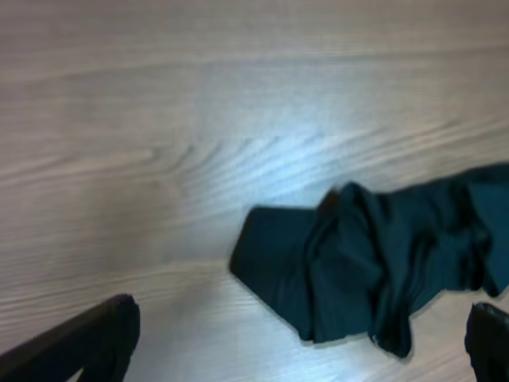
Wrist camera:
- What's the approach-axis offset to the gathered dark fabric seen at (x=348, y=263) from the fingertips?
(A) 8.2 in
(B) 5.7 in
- A
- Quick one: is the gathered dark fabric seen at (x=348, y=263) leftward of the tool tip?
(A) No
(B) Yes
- A
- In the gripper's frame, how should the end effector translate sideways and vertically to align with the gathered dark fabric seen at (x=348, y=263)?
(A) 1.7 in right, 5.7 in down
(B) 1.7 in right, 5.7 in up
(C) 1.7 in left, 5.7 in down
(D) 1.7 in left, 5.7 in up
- A
